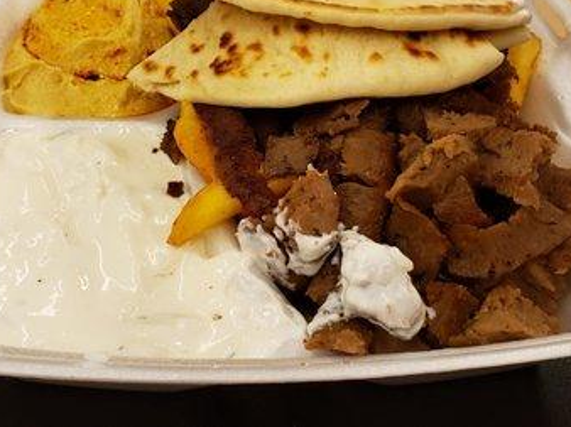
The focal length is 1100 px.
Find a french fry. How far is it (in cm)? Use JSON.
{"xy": [195, 142], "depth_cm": 35.0}
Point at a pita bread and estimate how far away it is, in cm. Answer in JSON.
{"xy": [304, 63], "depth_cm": 34.3}
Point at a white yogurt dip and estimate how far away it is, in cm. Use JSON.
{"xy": [105, 255], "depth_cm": 33.4}
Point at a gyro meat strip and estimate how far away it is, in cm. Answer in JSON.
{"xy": [509, 242], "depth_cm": 31.9}
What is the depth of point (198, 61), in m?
0.36
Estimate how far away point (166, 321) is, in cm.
32.0
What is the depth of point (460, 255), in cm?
32.4
